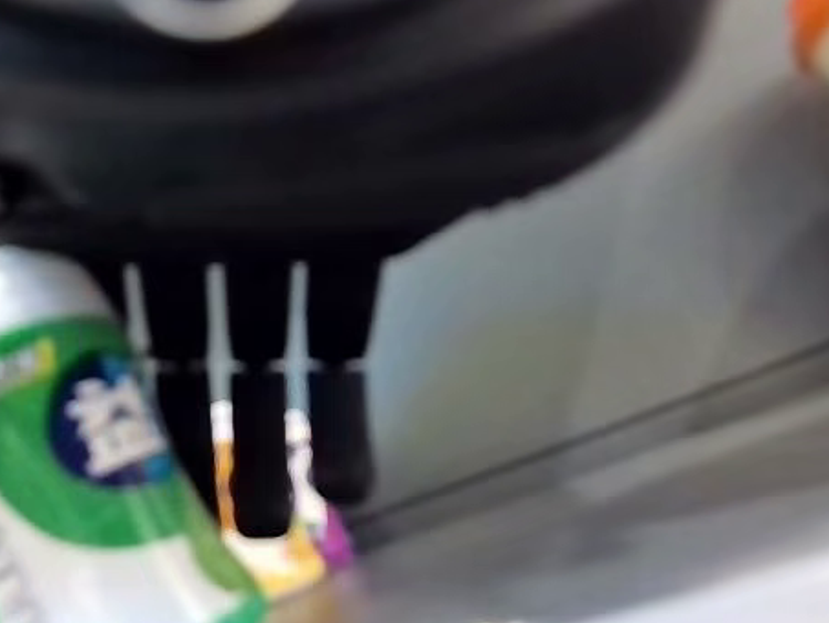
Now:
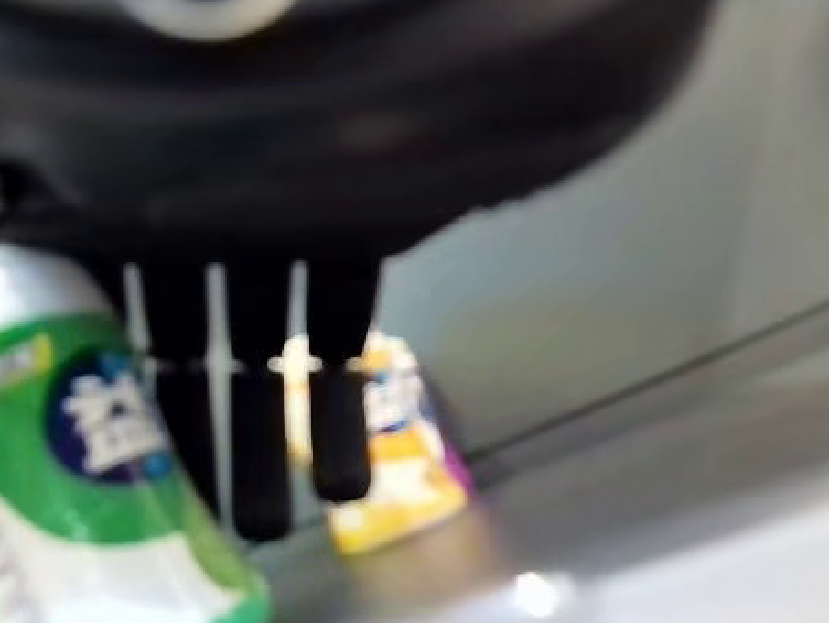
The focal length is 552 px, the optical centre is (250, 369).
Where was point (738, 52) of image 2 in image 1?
[589, 193]
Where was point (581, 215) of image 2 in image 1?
[457, 317]
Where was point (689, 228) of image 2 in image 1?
[541, 339]
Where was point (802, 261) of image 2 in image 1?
[629, 376]
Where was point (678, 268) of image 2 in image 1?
[531, 372]
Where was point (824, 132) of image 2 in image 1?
[653, 269]
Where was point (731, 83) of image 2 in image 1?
[582, 219]
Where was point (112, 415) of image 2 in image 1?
moved
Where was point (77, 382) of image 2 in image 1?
moved
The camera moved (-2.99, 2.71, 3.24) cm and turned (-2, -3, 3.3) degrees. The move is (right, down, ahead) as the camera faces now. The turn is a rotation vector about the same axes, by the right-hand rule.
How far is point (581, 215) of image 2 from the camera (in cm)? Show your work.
Match in image 1: (457, 317)
Lens distortion: small
Without the rotation = (457, 317) rotated by (2, 3, -3.3) degrees = (488, 283)
Disparity in x = 488 − 581 = -93 px
Pixels from centre = 488 − 250 = 238 px
Depth = (focal length × move right − pixels from centre × move ahead) / disparity = (552 × (-2.99) − 238 × 3.24) / (-93) = (-1650.48 − 771.12) / (-93) = -2421.6 / (-93) = 26.0 cm
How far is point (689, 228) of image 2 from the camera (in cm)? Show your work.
Match in image 1: (541, 339)
Lens distortion: small
Without the rotation = (541, 339) rotated by (2, 3, -3.3) degrees = (577, 300)
Disparity in x = 577 − 689 = -112 px
Pixels from centre = 577 − 250 = 327 px
Depth = (focal length × move right − pixels from centre × move ahead) / disparity = (552 × (-2.99) − 327 × 3.24) / (-112) = (-1650.48 − 1059.48) / (-112) = -2709.96 / (-112) = 24.2 cm
